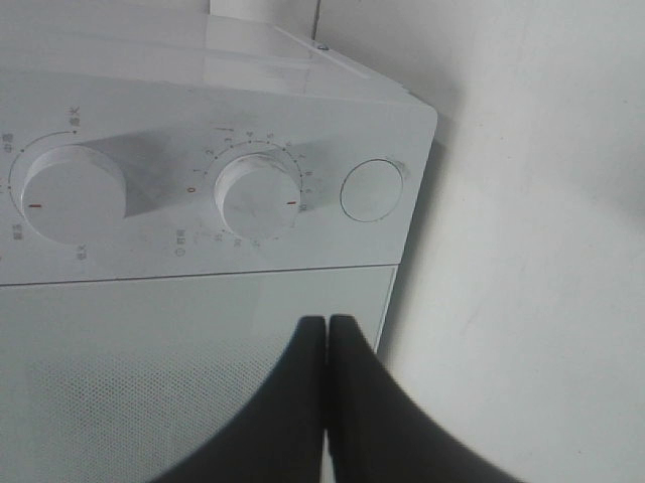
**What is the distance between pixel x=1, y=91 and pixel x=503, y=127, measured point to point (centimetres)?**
20.6

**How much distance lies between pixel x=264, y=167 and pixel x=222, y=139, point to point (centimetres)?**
2.3

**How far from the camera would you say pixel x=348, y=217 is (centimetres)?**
26.1

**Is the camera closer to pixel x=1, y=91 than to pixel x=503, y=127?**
Yes.

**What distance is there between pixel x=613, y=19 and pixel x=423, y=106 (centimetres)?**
8.7

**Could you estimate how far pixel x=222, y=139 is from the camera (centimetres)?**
22.1

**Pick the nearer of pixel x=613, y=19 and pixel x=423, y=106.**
pixel x=613, y=19

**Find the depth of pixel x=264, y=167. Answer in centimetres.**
21.6

